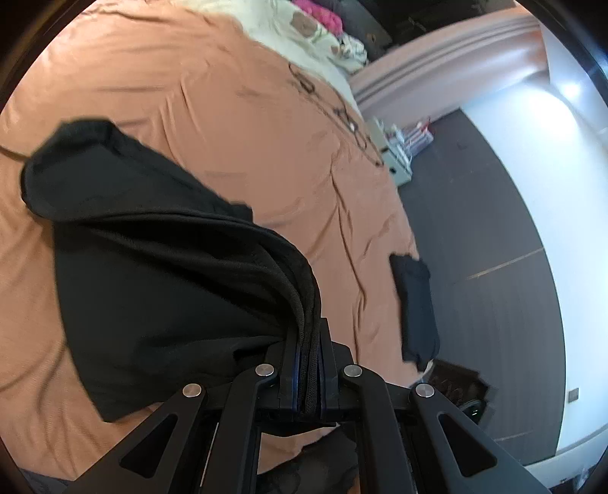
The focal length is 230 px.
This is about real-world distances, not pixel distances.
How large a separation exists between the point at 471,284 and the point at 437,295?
0.236 meters

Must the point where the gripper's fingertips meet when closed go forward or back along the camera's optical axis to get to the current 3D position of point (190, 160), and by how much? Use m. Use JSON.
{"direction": "forward", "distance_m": 0.106}

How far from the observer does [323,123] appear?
20.68 inches

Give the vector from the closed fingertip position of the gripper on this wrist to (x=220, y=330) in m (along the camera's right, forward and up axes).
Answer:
(-0.053, 0.004, -0.009)

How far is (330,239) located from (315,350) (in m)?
0.302

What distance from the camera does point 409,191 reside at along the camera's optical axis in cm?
155.1

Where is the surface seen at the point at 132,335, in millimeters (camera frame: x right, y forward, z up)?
(-113, 115, -49)

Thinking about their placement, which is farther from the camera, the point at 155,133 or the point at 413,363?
the point at 413,363

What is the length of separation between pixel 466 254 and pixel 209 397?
1.524m

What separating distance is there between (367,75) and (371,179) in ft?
3.635

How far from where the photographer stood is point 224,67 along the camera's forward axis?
0.326 m

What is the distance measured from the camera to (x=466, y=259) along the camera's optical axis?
3.875 ft

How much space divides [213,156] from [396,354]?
1.547 ft

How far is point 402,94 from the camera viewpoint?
119.8 cm

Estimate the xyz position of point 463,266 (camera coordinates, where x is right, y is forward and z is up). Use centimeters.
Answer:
(96.7, 118.9, -4.0)

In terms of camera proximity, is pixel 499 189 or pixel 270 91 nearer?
pixel 270 91

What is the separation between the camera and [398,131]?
130.5 cm

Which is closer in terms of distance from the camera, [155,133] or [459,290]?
[155,133]

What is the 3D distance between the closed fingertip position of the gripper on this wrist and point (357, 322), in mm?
248

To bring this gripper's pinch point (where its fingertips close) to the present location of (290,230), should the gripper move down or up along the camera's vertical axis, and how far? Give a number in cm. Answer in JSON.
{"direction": "up", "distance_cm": 7.5}

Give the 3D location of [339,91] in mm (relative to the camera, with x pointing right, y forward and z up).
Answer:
(139, 762, 688)

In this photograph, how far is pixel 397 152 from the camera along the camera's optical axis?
138.1 cm

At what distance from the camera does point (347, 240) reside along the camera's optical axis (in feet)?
1.388

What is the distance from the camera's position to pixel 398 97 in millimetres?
1225

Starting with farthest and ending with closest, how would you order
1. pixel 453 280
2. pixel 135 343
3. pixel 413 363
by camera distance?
pixel 453 280, pixel 413 363, pixel 135 343

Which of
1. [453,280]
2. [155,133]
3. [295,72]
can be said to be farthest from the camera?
[453,280]
